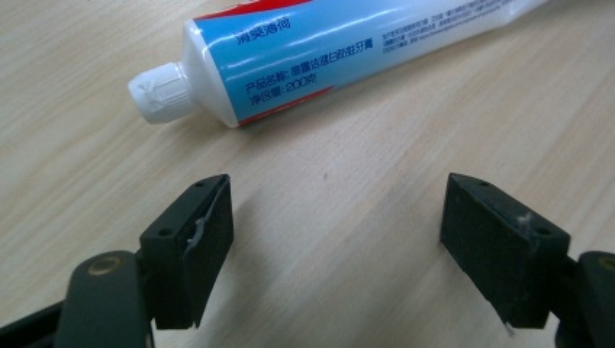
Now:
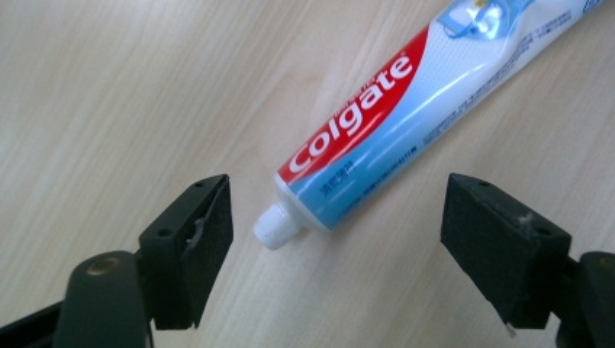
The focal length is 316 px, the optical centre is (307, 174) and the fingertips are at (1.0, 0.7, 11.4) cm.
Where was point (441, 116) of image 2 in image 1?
[410, 16]
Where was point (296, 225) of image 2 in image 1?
[193, 97]
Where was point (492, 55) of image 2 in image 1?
out of view
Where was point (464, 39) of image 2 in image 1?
out of view
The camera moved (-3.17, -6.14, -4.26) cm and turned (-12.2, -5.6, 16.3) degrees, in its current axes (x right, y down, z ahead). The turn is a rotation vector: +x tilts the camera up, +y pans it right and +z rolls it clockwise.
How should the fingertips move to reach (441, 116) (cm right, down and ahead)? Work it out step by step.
Match in image 1: (410, 16)
Lens distortion: small
With the camera's turn undone = (410, 16) rotated by (12.2, 5.6, -16.3) degrees = (395, -120)
Parallax in y = -120 − 116 = -236 px
Pixels from centre = -120 − 174 = -294 px
Depth = (focal length × move down − pixels from centre × move ahead) ÷ parallax = (316 × (-6.14) − (-294) × (-4.26)) ÷ (-236) = (-1940.24 − 1252.44) ÷ (-236) = -3192.68 ÷ (-236) = 13.5 cm
Right of the camera = (x − centre x) × depth ÷ focal length = (441 − 307) × 13.5 ÷ 316 = 5.7 cm
Down from the camera = (y − centre y) × depth ÷ focal length = (116 − 174) × 13.5 ÷ 316 = -2.5 cm
Offset = (right, down, depth) − fingertips = (5.7, -2.5, 13.5) − (1.0, 0.7, 11.4) = (4.7, -3.2, 2.1) cm
Between the fingers? no
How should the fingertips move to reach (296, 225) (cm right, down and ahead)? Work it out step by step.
Match in image 1: (193, 97)
Lens distortion: small
With the camera's turn undone = (193, 97) rotated by (12.2, 5.6, -16.3) degrees = (193, 59)
Parallax in y = 59 − 225 = -166 px
Pixels from centre = 59 − 174 = -115 px
Depth = (focal length × move down − pixels from centre × move ahead) ÷ parallax = (316 × (-6.14) − (-115) × (-4.26)) ÷ (-166) = (-1940.24 − 489.9) ÷ (-166) = -2430.14 ÷ (-166) = 14.6 cm
Right of the camera = (x − centre x) × depth ÷ focal length = (296 − 307) × 14.6 ÷ 316 = -0.5 cm
Down from the camera = (y − centre y) × depth ÷ focal length = (225 − 174) × 14.6 ÷ 316 = 2.4 cm
Offset = (right, down, depth) − fingertips = (-0.5, 2.4, 14.6) − (1.0, 0.7, 11.4) = (-1.5, 1.7, 3.2) cm
Between the fingers? no
